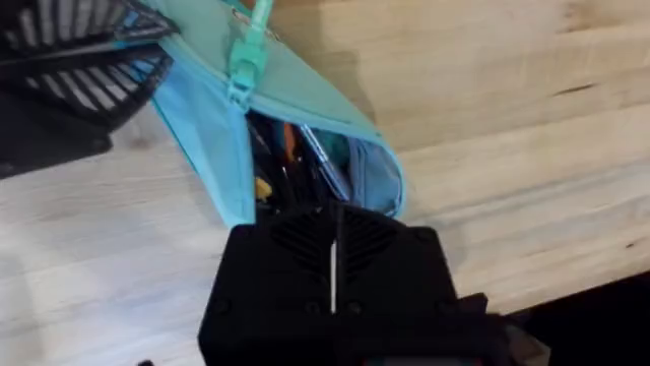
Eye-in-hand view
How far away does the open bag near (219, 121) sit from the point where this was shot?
22.0 centimetres
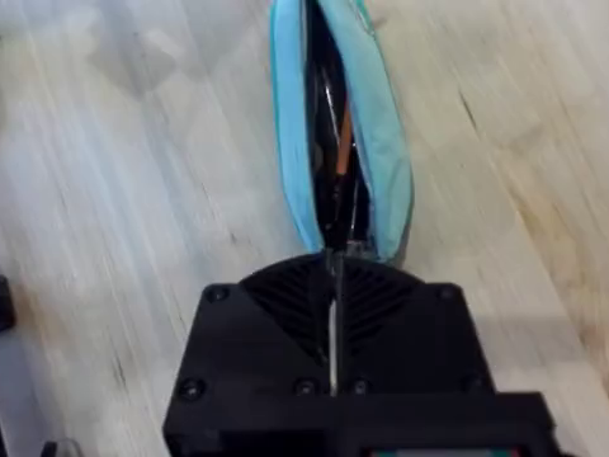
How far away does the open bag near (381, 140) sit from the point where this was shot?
30.8 centimetres
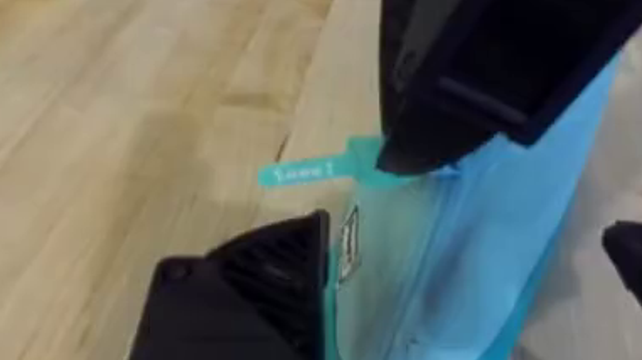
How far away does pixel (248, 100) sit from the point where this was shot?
39.6 centimetres
